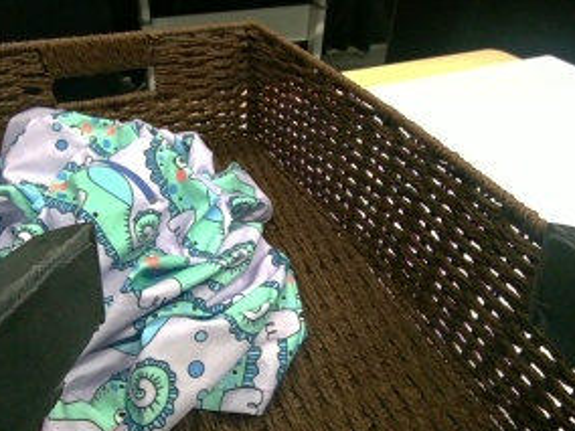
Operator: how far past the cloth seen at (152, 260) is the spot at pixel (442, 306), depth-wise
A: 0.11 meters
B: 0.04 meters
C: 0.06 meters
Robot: B
